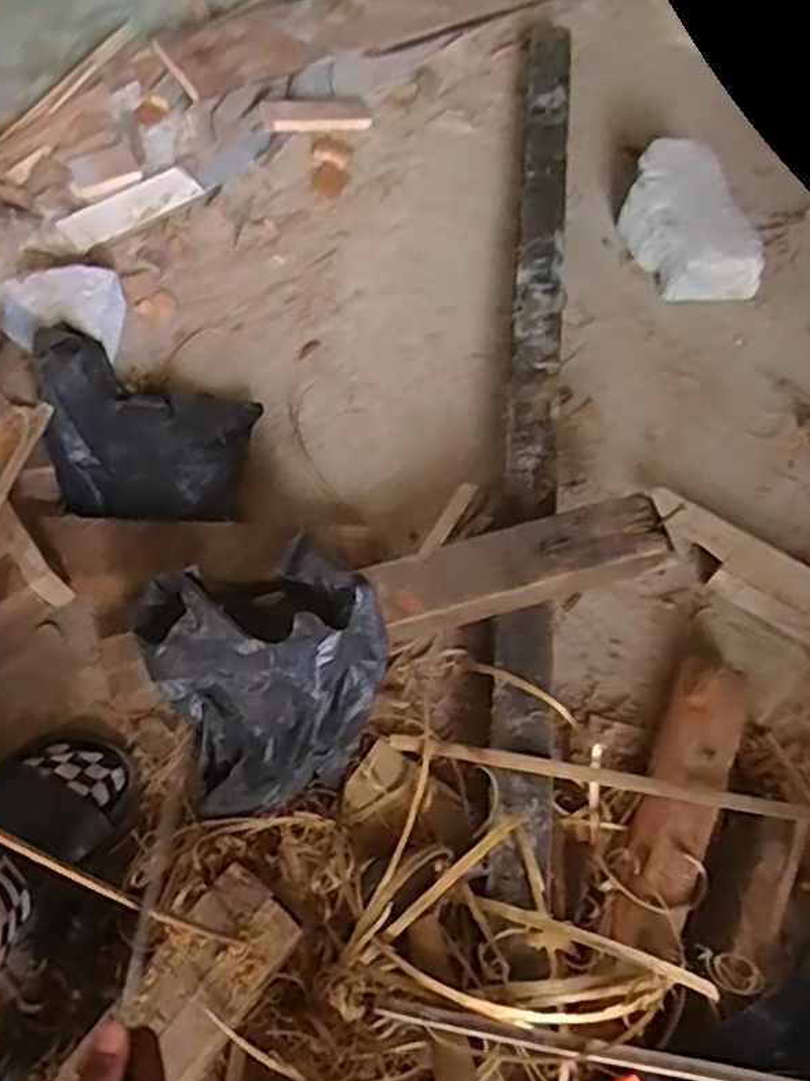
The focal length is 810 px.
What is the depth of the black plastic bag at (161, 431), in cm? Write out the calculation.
Edge pixels: (50, 416), (261, 416)
Actual size: about 21.4 cm
Size in the image = 261 - 50 = 211 px
Depth = focal length * actual size / size in the image = 810 * 21.4 / 211 = 82.2 cm
